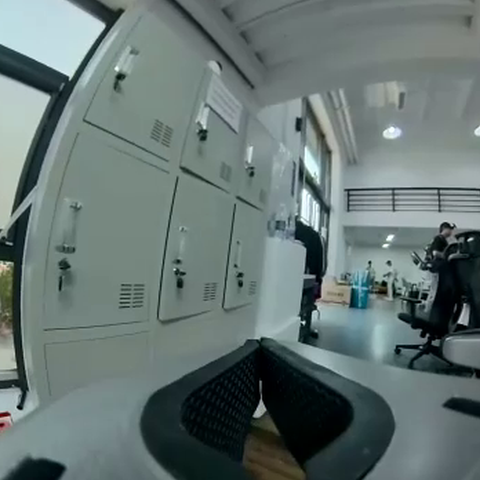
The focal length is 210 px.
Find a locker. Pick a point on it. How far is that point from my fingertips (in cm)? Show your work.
Where the fingertips would meet: at (264, 333), depth ~ 11.0 cm
Locker: at (197, 237), depth ~ 66.5 cm
Forward = object depth - fingertip depth = 66.5 - 11.0 = 55.5 cm
Right of the fingertips ~ -17.9 cm
Down from the fingertips ~ -5.2 cm
Distance = sqrt(forward**2 + right**2 + down**2) = sqrt(55.5**2 + (-17.9)**2 + (-5.2)**2) = 58.5 cm
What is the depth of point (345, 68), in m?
1.276
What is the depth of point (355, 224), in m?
5.326
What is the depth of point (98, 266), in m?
0.408
